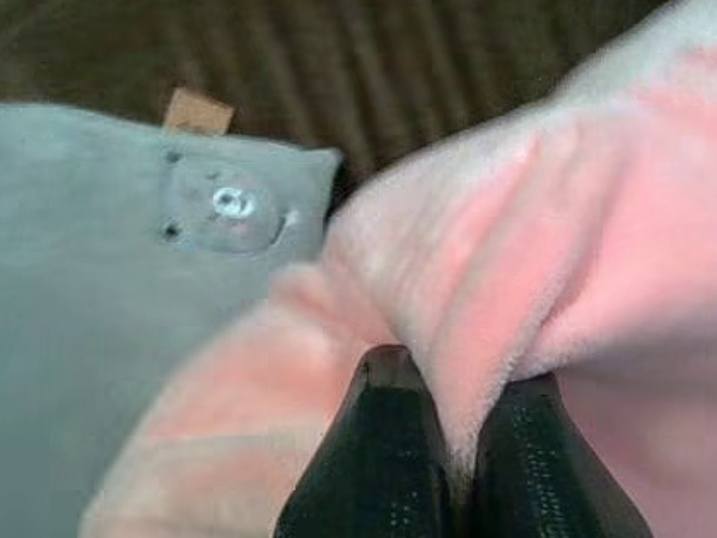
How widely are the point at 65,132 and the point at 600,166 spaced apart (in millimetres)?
393

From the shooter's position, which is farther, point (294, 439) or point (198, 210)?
point (198, 210)

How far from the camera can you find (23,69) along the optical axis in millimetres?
493

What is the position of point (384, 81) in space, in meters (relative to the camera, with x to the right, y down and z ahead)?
(0.019, -0.132, 0.493)

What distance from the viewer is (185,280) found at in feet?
1.312

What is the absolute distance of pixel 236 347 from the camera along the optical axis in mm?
117

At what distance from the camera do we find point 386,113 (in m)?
0.498

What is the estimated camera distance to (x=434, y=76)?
488mm

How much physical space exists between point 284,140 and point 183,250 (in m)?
0.135

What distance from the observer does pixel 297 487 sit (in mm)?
68

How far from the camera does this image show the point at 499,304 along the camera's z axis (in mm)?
79

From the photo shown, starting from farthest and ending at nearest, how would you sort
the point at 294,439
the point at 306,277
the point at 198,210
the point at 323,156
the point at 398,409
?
the point at 323,156, the point at 198,210, the point at 306,277, the point at 294,439, the point at 398,409

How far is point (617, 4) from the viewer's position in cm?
44.7

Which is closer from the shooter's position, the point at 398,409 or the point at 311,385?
the point at 398,409

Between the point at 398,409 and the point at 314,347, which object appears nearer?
the point at 398,409

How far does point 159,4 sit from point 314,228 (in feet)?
0.644

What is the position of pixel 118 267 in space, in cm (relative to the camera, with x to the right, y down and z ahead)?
(-13.3, -0.1, 39.2)

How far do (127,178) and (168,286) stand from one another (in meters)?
0.072

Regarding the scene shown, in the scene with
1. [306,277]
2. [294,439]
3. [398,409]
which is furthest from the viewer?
[306,277]

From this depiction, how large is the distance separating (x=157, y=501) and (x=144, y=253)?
1.059 ft

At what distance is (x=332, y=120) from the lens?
502 mm

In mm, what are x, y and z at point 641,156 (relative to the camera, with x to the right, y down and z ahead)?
(40, -16, 98)
